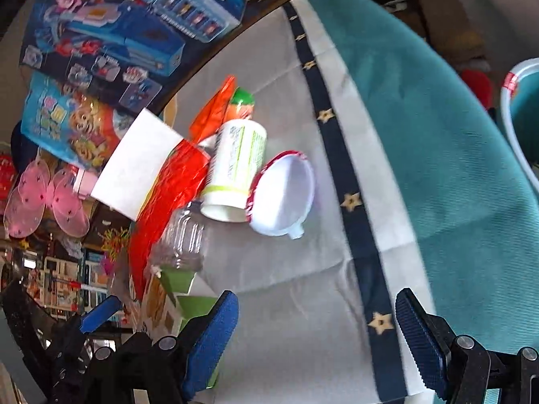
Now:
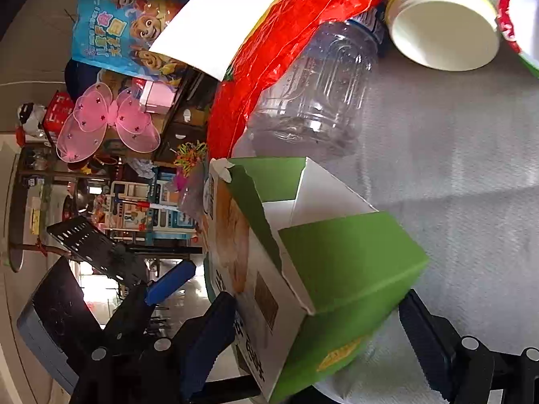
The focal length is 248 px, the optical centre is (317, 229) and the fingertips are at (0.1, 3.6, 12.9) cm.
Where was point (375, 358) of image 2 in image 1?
[223, 376]
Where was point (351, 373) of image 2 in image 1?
[214, 387]
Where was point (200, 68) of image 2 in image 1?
[119, 211]
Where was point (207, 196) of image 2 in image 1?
[132, 288]
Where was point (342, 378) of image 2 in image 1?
[212, 390]
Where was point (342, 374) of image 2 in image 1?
[211, 389]
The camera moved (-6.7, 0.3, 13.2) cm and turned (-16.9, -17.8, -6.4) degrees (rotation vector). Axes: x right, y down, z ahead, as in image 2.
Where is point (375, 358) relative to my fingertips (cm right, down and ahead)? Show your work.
Same point in image 1: (223, 376)
Lens distortion: too large to triangulate
Depth by eye ≈ 12.3 cm
Right of the camera ≈ 3.3 cm
Down from the camera ≈ 7.3 cm
From the fingertips = (right, down, depth) − fingertips = (3.3, 7.3, 12.3) − (0.1, 3.6, 12.9) = (3.2, 3.7, -0.6) cm
Between the fingers? no
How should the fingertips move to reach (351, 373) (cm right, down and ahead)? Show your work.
Same point in image 1: (214, 387)
Lens distortion: too large to triangulate
Depth by eye ≈ 13.0 cm
Right of the camera ≈ 2.0 cm
Down from the camera ≈ 8.7 cm
From the fingertips = (right, down, depth) − fingertips = (2.0, 8.7, 13.0) − (0.1, 3.6, 12.9) = (1.9, 5.1, 0.1) cm
Between the fingers? no
